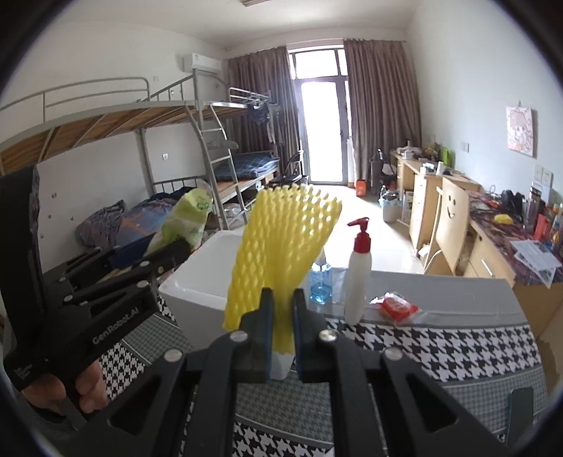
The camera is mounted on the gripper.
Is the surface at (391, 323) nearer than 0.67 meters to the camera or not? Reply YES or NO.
YES.

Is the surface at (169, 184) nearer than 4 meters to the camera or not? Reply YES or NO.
YES.

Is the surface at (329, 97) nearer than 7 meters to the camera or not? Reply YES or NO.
YES.

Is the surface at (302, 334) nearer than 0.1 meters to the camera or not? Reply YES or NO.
YES.

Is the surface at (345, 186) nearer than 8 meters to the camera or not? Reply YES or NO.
YES.

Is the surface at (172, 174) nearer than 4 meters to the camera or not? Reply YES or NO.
YES.

